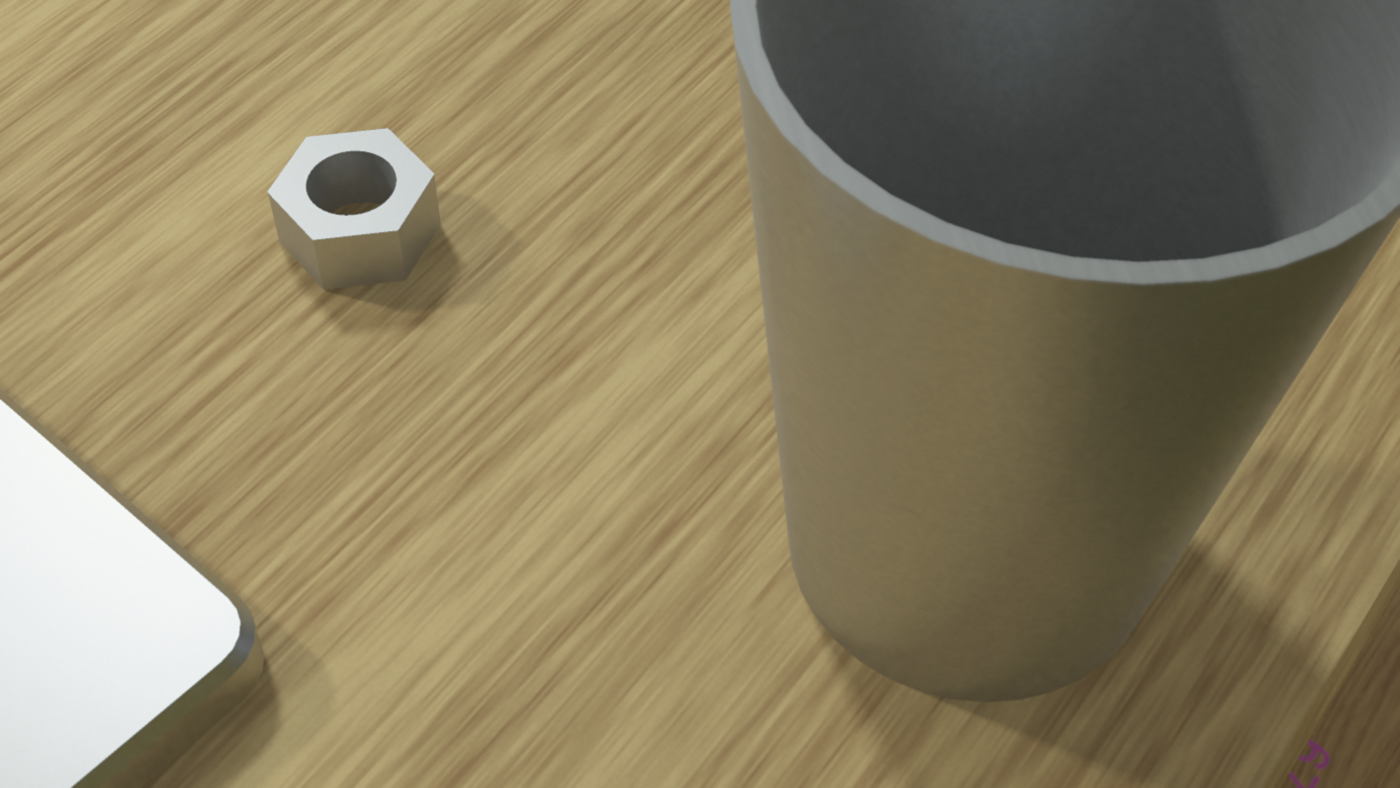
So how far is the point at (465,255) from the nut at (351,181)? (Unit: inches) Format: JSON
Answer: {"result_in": 1.0}
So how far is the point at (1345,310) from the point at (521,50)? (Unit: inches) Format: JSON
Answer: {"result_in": 6.6}
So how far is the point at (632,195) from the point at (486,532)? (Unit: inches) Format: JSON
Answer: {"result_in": 3.1}
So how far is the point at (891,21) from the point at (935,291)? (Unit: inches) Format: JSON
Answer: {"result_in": 2.7}
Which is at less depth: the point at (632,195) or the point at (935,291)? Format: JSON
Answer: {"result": "point at (935,291)"}
